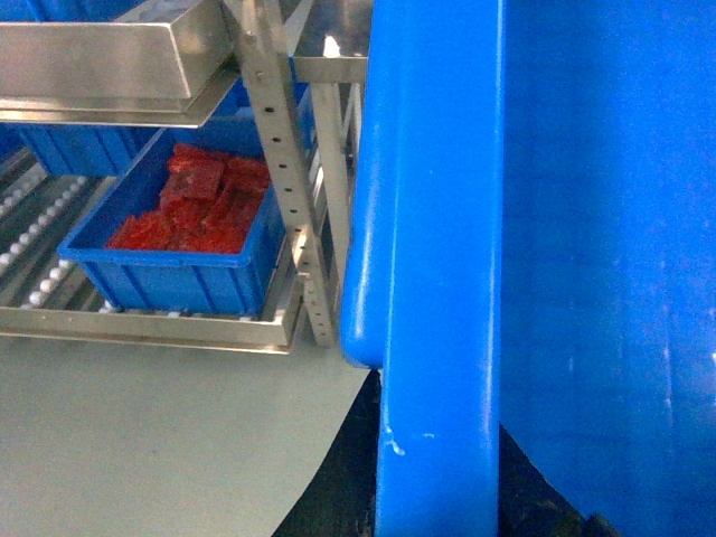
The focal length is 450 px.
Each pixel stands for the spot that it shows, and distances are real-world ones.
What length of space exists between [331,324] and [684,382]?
0.901 metres

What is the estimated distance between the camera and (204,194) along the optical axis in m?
1.008

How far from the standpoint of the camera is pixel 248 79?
57.2 centimetres

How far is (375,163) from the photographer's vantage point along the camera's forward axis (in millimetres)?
69

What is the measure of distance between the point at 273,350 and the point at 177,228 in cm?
33.1

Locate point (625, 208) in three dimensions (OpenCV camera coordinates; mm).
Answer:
(126, -34, 221)

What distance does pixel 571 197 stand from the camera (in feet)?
0.733

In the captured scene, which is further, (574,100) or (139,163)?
(139,163)

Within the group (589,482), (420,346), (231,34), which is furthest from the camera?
(231,34)

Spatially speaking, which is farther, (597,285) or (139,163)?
(139,163)

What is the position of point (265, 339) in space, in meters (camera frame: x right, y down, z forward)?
(-0.199, 0.118, 0.877)

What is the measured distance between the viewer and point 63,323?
0.899 meters

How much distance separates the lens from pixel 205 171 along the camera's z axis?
104.3 centimetres

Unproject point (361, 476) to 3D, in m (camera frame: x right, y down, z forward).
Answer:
(-0.001, 0.029, 0.065)

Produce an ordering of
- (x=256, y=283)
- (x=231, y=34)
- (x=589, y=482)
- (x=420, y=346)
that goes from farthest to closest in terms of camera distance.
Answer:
(x=256, y=283) > (x=231, y=34) > (x=589, y=482) > (x=420, y=346)

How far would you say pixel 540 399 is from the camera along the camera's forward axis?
0.203m

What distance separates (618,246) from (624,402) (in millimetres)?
73

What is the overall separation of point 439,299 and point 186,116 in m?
0.474

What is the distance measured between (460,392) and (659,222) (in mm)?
207

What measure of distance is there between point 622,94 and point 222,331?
788mm

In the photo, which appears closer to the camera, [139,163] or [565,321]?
[565,321]

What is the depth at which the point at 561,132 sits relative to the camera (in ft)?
0.761

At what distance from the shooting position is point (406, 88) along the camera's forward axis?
6.9 cm
